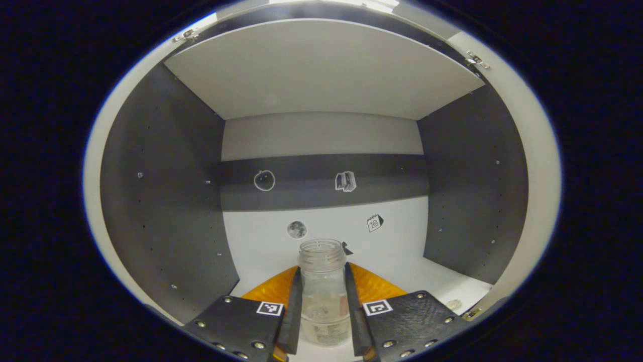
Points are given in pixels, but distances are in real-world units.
- Please determine how far apart pixel (408, 180) and pixel (236, 218) are.
- It's about 41.1 cm.
- Taking depth into account, what's the distance between pixel (442, 144) and pixel (284, 282)?
- Looks like 41.9 cm.
- What depth does the camera see pixel (189, 147) at?
- Approximately 19.3 cm.
- Of the two, pixel (442, 144) and pixel (284, 282), which one is farther back?
- Pixel (442, 144) is deeper.
- Determine the distance from pixel (299, 100) to pixel (414, 177).
- It's about 33.7 cm.
